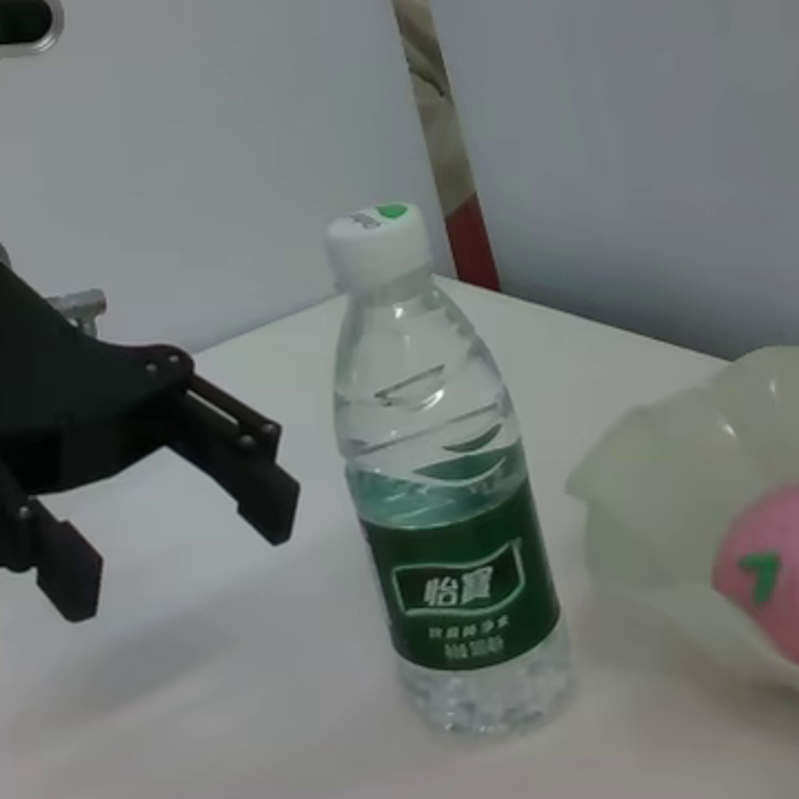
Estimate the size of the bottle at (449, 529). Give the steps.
Actual span ≈ 18.0 cm
Edges: (377, 209), (496, 732)
Span in the image = √((496 − 377)² + (732 − 209)²) = 536 px
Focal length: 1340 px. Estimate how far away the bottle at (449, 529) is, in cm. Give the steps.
Distance = focal length × actual span / span in the image = 1340 × 18.0 / 536 = 45.0 cm
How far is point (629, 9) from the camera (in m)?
0.714
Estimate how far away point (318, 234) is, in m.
0.953
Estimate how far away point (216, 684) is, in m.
0.530
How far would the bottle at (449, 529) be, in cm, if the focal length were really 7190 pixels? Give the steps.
Distance = focal length × actual span / span in the image = 7190 × 18.0 / 536 = 241.5 cm
